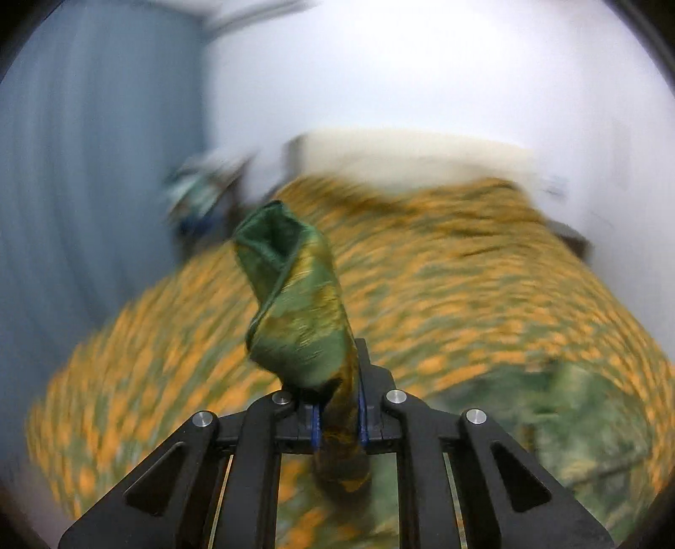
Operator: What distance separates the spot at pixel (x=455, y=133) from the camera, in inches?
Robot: 56.1 in
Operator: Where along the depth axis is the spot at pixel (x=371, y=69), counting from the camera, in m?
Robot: 1.342 m
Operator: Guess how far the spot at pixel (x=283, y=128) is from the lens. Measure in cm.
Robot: 171.2 cm
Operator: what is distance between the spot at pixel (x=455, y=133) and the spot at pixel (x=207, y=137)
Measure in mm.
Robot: 1934 mm
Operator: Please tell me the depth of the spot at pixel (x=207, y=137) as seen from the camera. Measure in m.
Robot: 1.769 m
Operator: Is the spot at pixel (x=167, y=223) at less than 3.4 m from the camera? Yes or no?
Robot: yes
